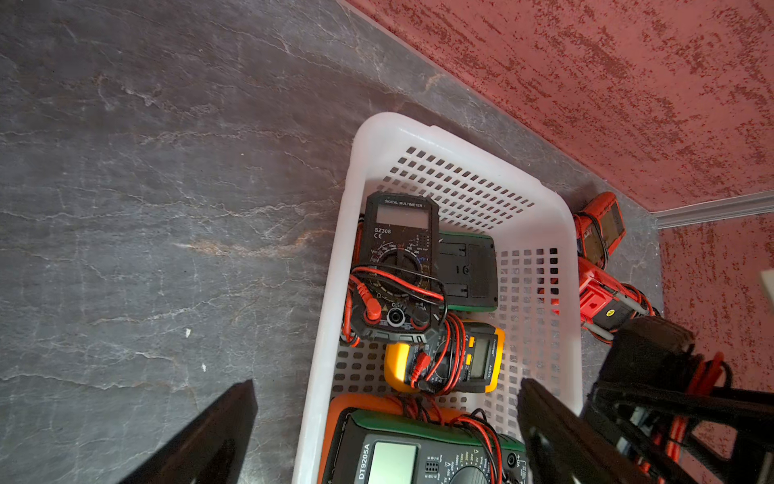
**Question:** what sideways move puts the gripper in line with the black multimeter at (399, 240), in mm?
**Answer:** right: 12 millimetres

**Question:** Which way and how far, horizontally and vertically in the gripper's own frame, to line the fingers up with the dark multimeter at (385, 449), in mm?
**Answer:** right: 1 millimetre; down: 122 millimetres

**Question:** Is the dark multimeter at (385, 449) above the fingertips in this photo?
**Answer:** no

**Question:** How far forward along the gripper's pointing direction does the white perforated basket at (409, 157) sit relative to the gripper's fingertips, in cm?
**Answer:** 18.0 centimetres

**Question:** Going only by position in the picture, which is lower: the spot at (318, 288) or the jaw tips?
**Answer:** the jaw tips

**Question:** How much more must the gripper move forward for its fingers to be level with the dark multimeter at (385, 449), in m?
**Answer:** 0.046 metres

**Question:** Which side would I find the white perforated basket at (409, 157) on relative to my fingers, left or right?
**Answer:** right

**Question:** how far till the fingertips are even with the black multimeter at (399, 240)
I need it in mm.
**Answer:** 136 millimetres

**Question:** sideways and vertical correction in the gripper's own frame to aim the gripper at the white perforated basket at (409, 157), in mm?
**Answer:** right: 22 millimetres; up: 41 millimetres

